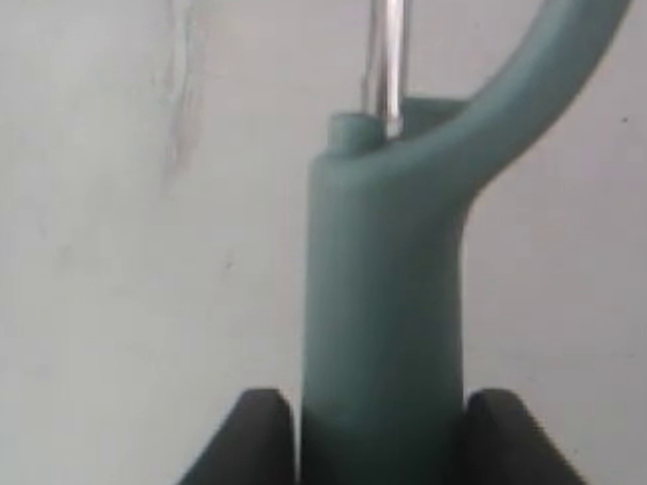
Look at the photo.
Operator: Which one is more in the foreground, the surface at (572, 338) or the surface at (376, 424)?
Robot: The surface at (376, 424)
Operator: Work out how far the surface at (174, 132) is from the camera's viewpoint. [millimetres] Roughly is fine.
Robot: 244mm
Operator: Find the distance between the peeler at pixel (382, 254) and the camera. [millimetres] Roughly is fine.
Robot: 113mm
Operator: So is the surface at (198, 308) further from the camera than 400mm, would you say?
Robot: No
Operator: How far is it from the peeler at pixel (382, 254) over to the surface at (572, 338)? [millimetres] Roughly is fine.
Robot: 127mm
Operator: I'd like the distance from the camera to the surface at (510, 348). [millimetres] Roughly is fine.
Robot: 230mm
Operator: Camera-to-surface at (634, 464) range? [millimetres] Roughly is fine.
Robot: 226mm
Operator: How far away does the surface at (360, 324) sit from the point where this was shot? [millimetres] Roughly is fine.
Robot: 114mm
